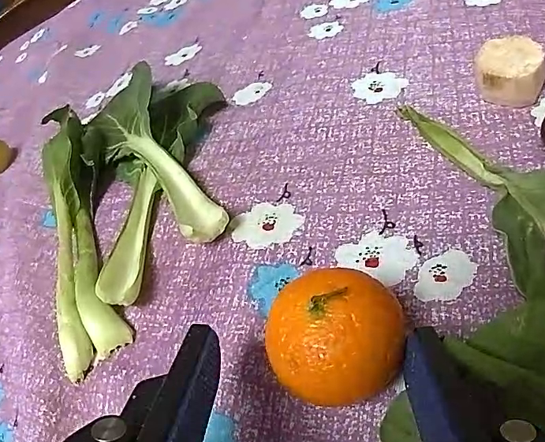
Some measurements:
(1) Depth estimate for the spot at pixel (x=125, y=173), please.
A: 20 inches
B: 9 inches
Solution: B
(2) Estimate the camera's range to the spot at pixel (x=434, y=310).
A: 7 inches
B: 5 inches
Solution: B
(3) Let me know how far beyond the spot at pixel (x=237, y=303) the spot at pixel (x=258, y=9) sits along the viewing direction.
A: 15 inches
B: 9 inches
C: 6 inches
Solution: C
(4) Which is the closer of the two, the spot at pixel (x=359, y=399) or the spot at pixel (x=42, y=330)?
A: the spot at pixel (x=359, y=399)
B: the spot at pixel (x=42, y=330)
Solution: A
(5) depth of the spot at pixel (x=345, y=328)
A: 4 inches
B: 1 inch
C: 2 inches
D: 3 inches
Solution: A
